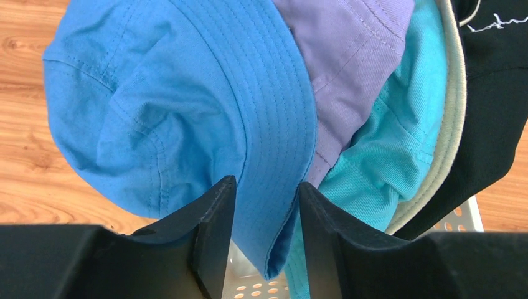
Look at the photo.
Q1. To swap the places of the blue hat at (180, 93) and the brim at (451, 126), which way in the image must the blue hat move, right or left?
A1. right

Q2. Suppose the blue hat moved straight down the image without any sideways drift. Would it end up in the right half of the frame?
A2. no

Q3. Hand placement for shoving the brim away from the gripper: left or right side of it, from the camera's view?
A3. left

